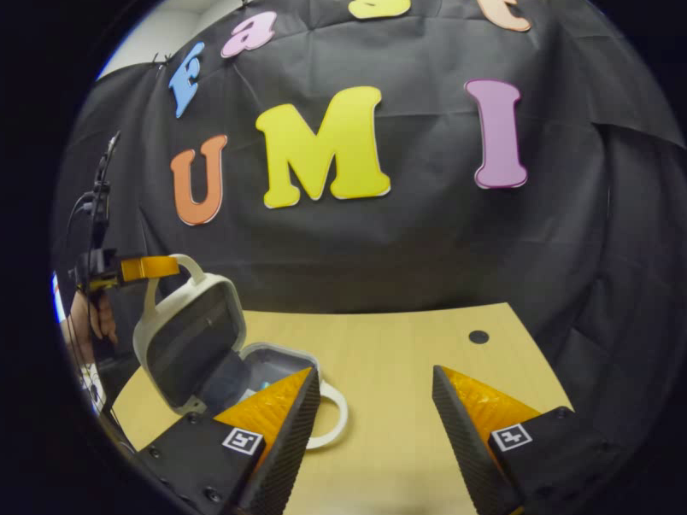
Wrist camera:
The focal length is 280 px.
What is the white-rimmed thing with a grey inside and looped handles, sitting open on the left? An open case with handles
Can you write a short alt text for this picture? Fisheye view of gripper fingers over a wooden table, with an open case and colorful letters on a black backdrop.
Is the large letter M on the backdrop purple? No, the large M is yellow.
How much further from the lens than the surface at (x=359, y=88) is the surface at (x=221, y=217) in centimetres? Just the number. 26.1
